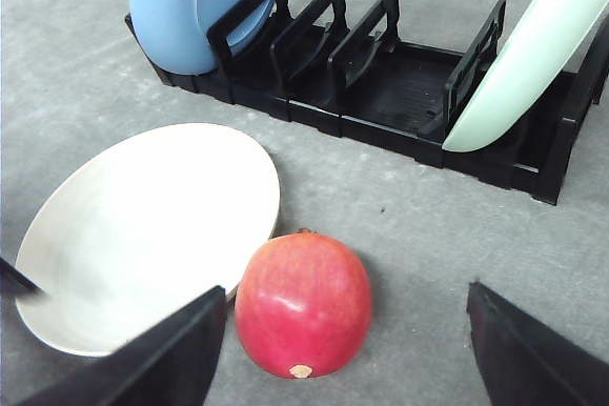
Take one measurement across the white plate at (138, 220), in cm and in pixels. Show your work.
Physical size ≈ 19.4 cm
Edges: (35, 285), (275, 172)
Apparent size = √((275 - 35)² + (285 - 172)²) = 265 px
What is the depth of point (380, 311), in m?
0.30
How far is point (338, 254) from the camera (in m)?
0.26
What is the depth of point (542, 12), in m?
0.21
